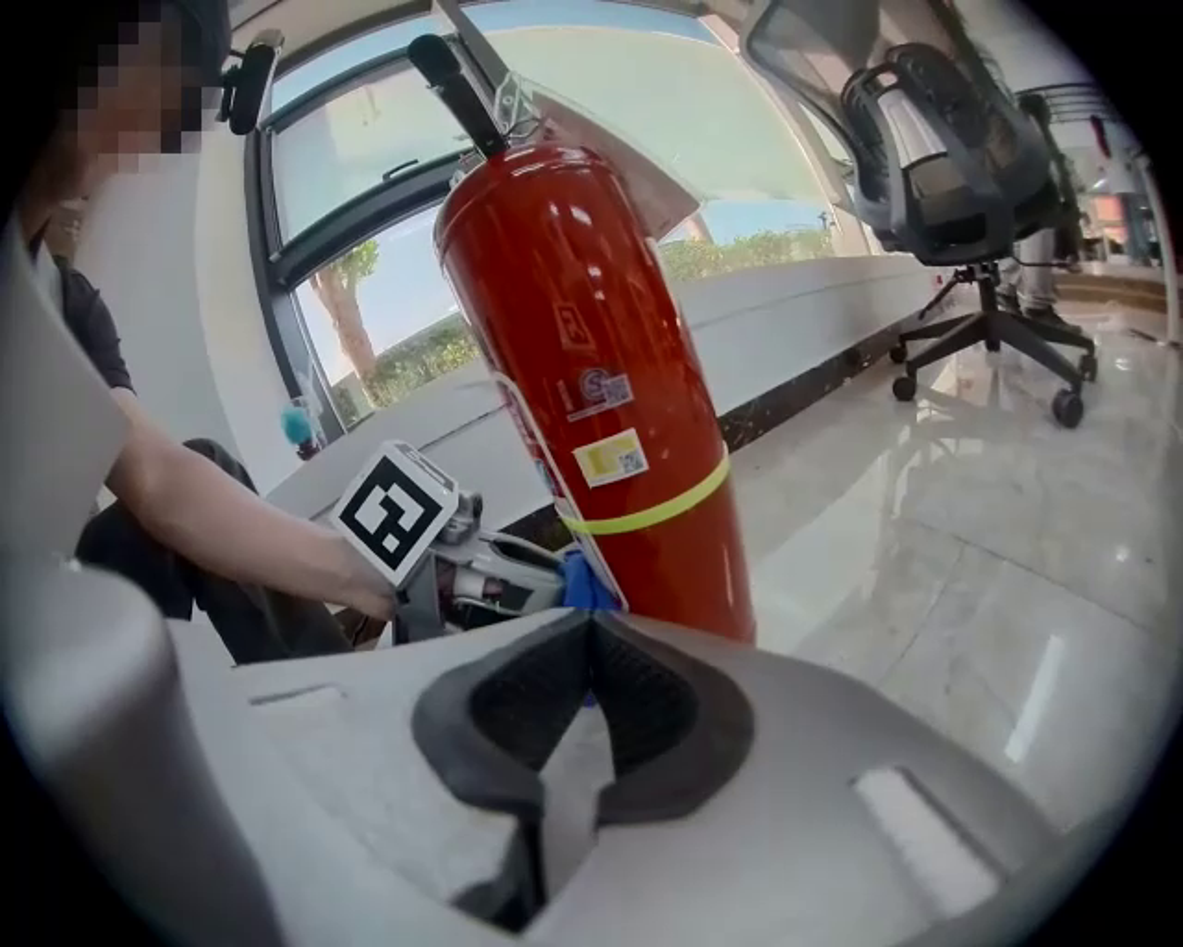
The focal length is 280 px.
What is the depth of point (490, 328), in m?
0.128
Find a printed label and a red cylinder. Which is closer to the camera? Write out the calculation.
Printed label: at (614, 459), depth ≈ 13.6 cm
Red cylinder: at (548, 258), depth ≈ 10.6 cm
Depths: 10.6 < 13.6
Closer: red cylinder
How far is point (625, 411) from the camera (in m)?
0.129
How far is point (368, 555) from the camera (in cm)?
13.7
